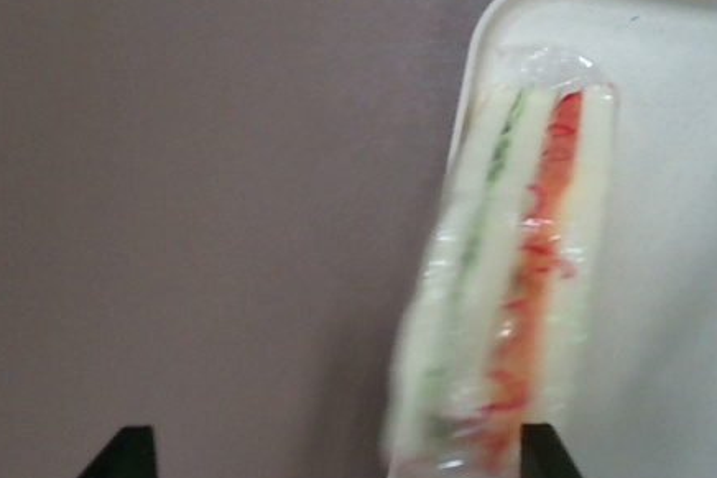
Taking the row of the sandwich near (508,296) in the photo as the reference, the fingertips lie below it.
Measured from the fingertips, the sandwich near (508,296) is 9 centimetres away.
